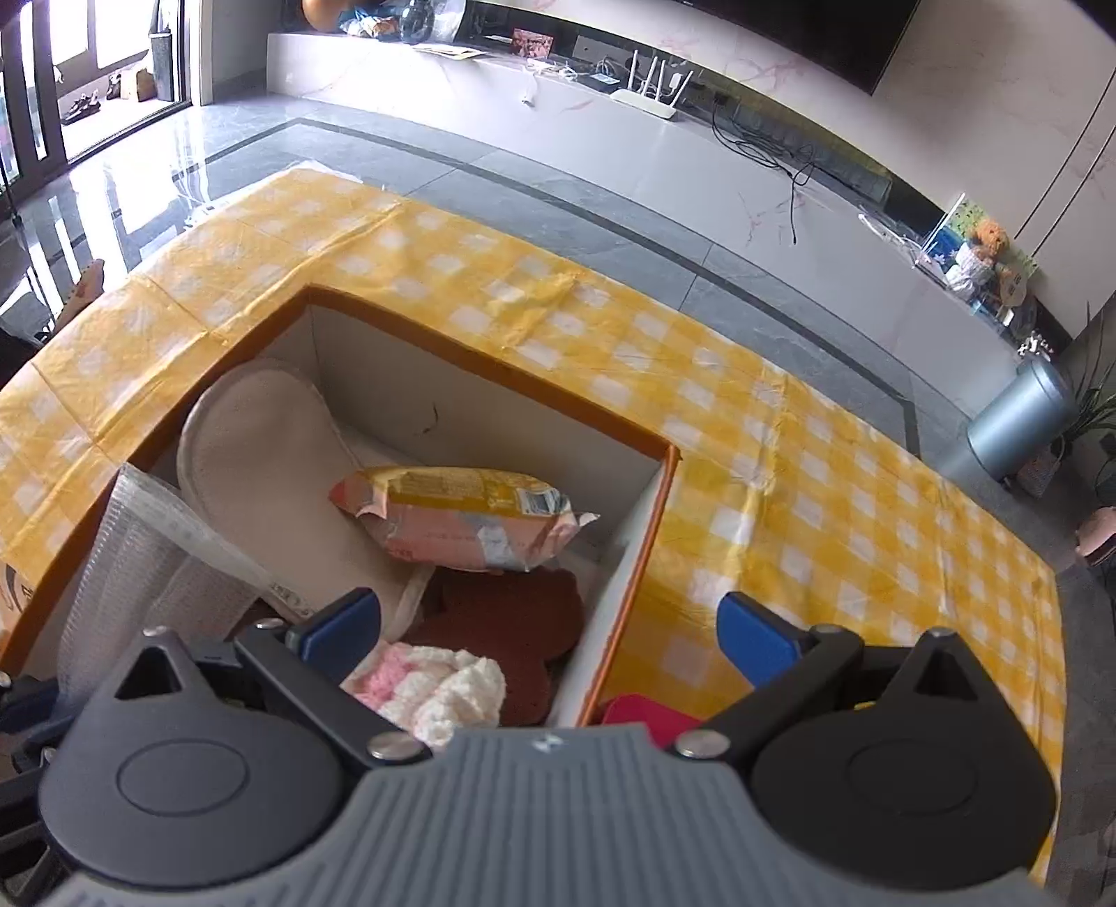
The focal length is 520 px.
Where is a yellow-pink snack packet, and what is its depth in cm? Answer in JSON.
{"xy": [455, 518], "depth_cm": 22.7}
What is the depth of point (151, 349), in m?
0.324
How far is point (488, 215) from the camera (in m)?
1.259
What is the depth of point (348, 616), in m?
0.108
